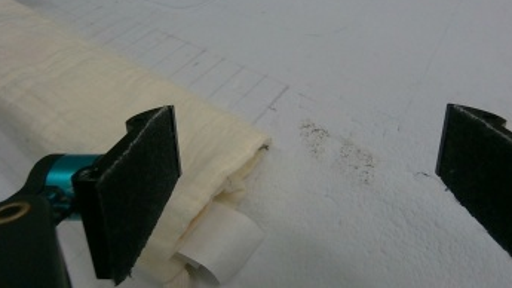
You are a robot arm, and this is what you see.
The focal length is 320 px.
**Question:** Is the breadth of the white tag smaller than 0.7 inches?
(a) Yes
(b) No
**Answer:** b

